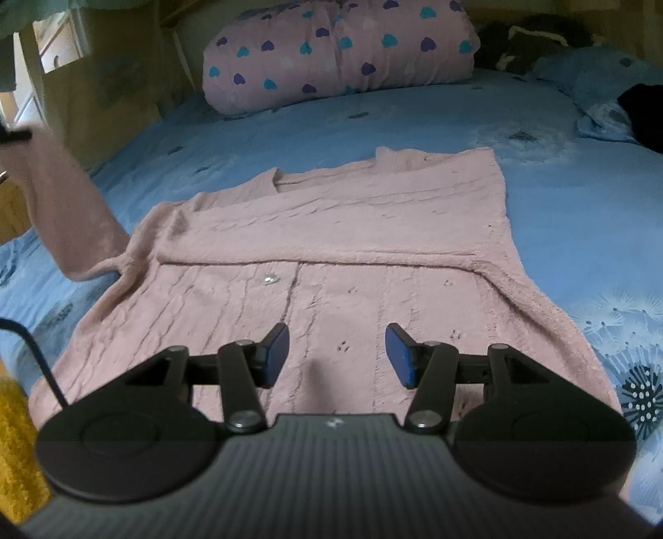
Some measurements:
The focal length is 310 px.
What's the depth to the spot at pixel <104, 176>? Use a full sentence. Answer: Relative to the camera, the spot at pixel <104, 176> sits at a depth of 889mm.
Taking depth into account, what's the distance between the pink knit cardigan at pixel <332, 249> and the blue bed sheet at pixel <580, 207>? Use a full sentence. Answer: Measured in 3D, the distance from the pink knit cardigan at pixel <332, 249> to the blue bed sheet at pixel <580, 207> is 252mm.
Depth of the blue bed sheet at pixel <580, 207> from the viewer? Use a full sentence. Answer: In camera coordinates, the blue bed sheet at pixel <580, 207> has a depth of 232mm.
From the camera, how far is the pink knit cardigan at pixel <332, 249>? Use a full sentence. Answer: The distance between the lens and the pink knit cardigan at pixel <332, 249> is 259mm.
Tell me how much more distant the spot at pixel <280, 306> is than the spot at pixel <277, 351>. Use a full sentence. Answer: The additional distance from the camera to the spot at pixel <280, 306>, beyond the spot at pixel <277, 351>, is 116mm.
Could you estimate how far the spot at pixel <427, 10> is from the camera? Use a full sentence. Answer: The camera is separated from the spot at pixel <427, 10> by 591mm.
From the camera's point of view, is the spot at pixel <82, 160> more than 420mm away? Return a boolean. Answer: True
